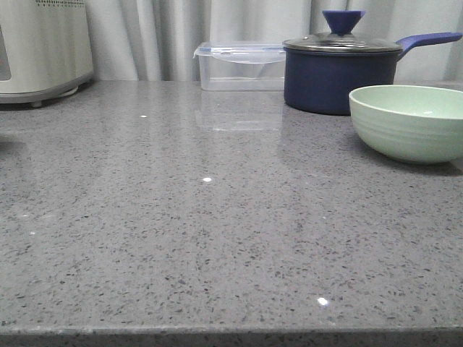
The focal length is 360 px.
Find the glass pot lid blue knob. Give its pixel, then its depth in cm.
(343, 22), 50.2 cm
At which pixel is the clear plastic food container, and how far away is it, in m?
(211, 54), 0.619 m
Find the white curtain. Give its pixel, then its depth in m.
(133, 40), 0.788 m
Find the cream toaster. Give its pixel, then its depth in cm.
(46, 53), 51.9 cm
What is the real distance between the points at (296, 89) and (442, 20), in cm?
43.6
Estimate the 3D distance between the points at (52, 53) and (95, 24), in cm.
20.2
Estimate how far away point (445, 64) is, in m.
0.75
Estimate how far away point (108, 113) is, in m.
0.77
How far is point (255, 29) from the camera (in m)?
0.79
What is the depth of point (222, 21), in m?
0.72
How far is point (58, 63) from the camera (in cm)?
54.7
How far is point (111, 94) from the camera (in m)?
0.76
